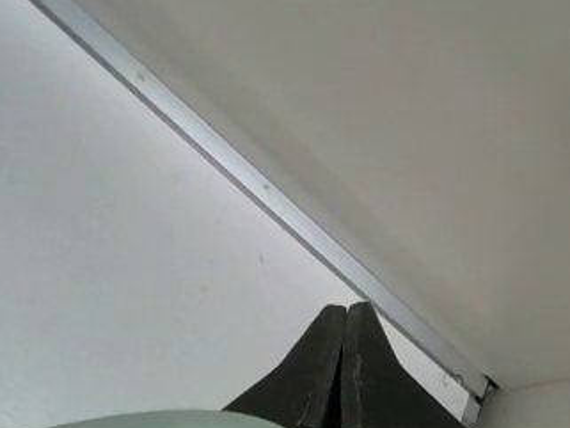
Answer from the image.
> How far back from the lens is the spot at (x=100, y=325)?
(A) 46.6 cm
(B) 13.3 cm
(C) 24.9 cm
(A) 46.6 cm
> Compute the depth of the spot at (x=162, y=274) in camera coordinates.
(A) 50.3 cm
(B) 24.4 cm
(A) 50.3 cm
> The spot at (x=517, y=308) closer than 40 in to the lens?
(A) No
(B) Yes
(B) Yes
